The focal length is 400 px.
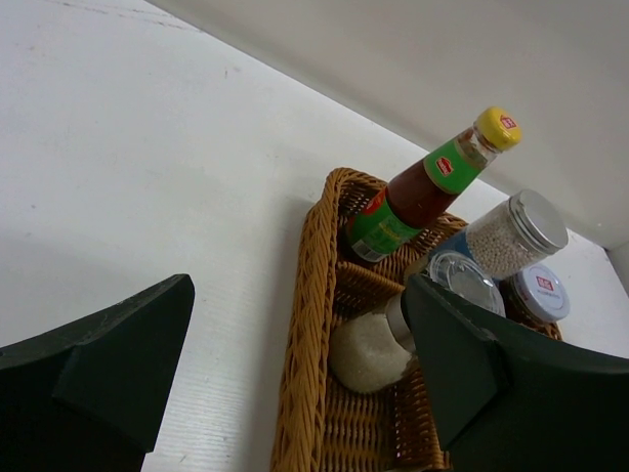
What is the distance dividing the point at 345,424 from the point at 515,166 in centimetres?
57.8

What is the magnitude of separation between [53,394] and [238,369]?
9.33 inches

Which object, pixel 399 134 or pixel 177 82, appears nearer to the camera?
pixel 177 82

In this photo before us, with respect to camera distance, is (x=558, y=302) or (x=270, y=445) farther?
(x=558, y=302)

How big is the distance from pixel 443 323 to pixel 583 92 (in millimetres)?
640

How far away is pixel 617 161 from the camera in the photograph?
67.5 centimetres

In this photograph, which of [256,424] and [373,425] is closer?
[256,424]

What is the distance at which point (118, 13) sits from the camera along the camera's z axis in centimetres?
44.8

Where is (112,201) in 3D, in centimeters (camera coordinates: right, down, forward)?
(-16.3, -2.8, 31.8)

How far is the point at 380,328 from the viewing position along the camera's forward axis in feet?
0.942

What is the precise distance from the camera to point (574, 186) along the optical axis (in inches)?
28.60

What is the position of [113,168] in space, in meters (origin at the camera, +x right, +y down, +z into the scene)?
(-0.171, -0.057, 0.335)

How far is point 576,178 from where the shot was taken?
2.332 ft

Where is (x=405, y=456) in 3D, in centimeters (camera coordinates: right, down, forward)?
(6.8, 16.6, 29.9)

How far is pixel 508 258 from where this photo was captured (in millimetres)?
337

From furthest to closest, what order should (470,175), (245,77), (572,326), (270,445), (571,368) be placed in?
(572,326) → (245,77) → (470,175) → (270,445) → (571,368)

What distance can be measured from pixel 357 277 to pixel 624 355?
534 millimetres

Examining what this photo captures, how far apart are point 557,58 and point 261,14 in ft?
1.340

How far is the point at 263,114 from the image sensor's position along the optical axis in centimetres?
48.1

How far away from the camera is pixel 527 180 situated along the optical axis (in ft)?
2.373

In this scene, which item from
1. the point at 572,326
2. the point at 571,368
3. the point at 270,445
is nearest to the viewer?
the point at 571,368

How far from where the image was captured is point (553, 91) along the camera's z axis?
1.921 ft

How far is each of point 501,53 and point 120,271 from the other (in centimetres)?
55.0
